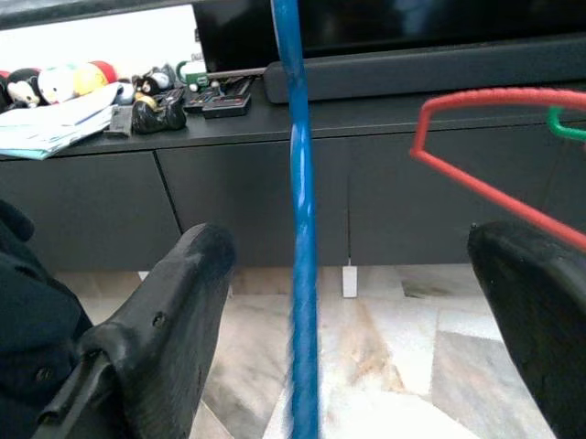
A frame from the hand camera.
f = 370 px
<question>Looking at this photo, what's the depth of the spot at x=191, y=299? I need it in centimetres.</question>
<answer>I'd say 6.8 cm.</answer>
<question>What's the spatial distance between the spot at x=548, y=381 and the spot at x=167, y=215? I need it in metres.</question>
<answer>Around 0.850 m.</answer>
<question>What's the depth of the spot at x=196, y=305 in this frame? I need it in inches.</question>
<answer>The spot at x=196, y=305 sits about 2.8 in away.</answer>
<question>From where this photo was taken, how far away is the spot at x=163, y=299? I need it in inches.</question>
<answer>Maybe 2.5 in.</answer>
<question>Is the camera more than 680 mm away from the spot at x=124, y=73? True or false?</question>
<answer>true</answer>
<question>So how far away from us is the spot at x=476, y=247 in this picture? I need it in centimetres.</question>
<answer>The depth is 9.4 cm.</answer>
